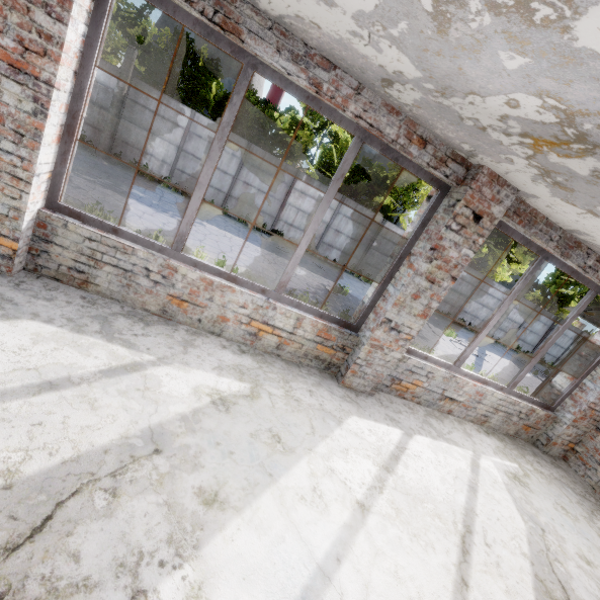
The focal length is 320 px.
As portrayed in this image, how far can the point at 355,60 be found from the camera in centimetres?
276

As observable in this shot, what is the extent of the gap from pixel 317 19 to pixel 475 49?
50.3 inches

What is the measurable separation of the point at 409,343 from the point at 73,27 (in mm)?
4673

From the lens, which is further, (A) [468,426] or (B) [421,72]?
(A) [468,426]

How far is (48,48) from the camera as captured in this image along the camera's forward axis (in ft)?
8.32

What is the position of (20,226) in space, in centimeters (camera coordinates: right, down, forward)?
(-262, -69, 303)

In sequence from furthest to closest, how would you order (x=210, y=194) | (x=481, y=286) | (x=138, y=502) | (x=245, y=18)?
(x=481, y=286) > (x=210, y=194) > (x=245, y=18) > (x=138, y=502)

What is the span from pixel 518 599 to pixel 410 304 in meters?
2.89

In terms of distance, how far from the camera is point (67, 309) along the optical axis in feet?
10.5

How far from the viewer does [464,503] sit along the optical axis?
358 centimetres

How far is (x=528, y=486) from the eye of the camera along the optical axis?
4.63m

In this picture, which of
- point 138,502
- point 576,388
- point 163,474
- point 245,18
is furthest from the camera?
point 576,388

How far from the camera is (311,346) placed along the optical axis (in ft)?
14.4

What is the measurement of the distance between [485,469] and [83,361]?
501cm

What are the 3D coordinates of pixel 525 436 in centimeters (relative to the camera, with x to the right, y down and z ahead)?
(421, 254, 606)

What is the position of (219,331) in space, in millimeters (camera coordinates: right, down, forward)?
(-1015, 390, 4068)

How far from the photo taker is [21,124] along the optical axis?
272cm

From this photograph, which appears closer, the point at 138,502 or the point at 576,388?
the point at 138,502

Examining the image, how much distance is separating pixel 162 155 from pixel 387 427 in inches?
656

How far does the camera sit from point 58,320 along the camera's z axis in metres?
3.02

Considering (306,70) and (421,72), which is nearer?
(421,72)

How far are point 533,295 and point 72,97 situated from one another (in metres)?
36.0

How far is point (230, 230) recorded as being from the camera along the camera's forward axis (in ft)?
47.6
